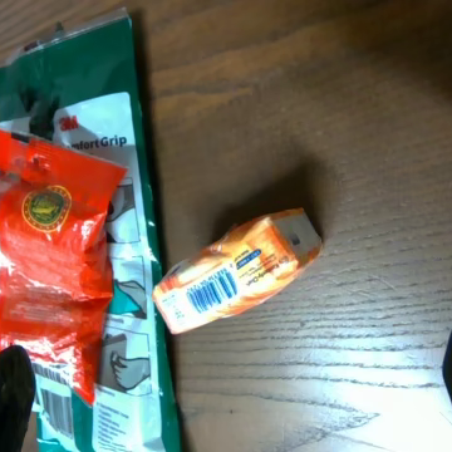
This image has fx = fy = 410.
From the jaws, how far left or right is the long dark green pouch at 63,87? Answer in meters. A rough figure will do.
Left by 0.10 m.
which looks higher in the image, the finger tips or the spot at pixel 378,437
The finger tips.
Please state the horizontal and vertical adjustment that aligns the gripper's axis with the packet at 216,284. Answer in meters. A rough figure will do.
Left by 0.01 m and down by 0.03 m.
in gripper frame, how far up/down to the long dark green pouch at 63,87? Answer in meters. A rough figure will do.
Up by 0.04 m.
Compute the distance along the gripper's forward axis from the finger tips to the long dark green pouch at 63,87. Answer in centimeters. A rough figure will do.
Approximately 19 cm.
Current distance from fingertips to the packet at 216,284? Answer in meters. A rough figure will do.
Approximately 0.08 m.
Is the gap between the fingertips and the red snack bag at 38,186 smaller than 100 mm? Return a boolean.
False
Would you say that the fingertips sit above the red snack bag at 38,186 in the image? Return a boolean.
False.
